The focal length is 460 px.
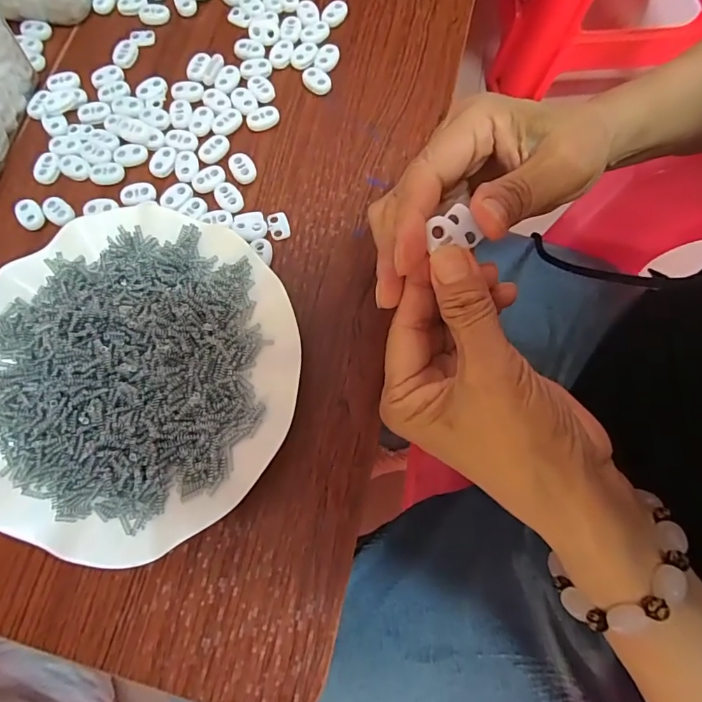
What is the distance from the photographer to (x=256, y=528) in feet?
0.822

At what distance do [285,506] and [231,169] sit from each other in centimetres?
21.4

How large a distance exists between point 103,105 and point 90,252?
4.79 inches

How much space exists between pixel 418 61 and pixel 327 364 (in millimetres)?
231

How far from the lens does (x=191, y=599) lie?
240 millimetres

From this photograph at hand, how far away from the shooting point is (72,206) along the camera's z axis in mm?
291

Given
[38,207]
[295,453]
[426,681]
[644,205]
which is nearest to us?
[295,453]

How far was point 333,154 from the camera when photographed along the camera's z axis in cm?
30.6

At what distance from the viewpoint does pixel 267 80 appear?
0.312 meters

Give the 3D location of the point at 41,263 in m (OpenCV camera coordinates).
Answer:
(-0.184, -0.052, 0.261)

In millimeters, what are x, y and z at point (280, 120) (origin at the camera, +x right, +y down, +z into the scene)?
(-49, -158, 308)

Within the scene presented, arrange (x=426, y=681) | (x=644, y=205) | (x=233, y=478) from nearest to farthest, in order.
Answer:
(x=233, y=478), (x=426, y=681), (x=644, y=205)

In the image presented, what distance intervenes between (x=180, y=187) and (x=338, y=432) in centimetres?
18.7

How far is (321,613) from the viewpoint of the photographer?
0.239 metres

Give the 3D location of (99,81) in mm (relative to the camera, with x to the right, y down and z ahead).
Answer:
(-179, -192, 311)

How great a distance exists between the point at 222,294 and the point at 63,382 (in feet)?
0.321

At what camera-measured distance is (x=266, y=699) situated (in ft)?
0.749

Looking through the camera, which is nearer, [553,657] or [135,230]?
[135,230]

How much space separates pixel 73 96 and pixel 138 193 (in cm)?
9.4

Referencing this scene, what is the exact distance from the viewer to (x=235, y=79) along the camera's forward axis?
1.031 feet

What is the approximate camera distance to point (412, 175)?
0.196 metres

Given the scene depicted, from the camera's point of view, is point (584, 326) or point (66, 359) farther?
point (584, 326)

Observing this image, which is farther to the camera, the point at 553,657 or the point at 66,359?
the point at 553,657
